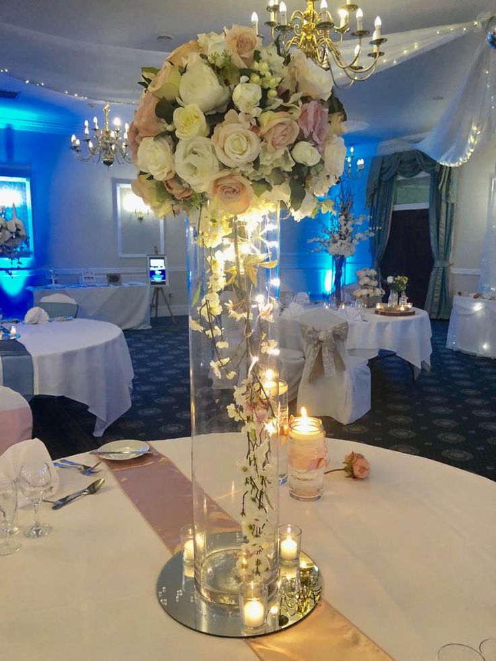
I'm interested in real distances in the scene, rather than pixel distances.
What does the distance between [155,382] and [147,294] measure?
11.6ft

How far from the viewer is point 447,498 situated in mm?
1347

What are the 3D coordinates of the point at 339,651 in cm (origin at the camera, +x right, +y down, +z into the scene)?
(14, 51, 85)

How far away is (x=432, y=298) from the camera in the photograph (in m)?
9.77

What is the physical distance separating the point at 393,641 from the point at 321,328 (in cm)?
327

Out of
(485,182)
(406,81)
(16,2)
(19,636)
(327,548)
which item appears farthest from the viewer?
(485,182)

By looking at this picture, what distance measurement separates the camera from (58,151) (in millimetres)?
8969

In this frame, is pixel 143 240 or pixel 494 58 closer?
pixel 494 58

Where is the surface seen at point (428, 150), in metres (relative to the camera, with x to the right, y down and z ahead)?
(2.09, -2.08, 6.23)

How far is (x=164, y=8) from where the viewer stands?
441 centimetres

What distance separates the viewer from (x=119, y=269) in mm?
9859

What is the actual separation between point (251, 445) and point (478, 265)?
926cm

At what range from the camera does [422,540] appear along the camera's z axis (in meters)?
1.16

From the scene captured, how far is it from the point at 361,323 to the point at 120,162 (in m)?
5.81

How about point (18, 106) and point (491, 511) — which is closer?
point (491, 511)

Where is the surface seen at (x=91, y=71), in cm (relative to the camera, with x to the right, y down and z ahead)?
(-120, -199, 415)

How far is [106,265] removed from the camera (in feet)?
32.0

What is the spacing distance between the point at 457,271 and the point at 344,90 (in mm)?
4270

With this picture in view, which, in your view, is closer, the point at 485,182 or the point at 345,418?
the point at 345,418

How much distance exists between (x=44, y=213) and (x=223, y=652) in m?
9.13

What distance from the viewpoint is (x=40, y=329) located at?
4117mm

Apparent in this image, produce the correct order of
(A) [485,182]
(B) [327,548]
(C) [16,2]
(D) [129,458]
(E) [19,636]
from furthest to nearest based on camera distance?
1. (A) [485,182]
2. (C) [16,2]
3. (D) [129,458]
4. (B) [327,548]
5. (E) [19,636]

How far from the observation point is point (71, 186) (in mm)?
9156
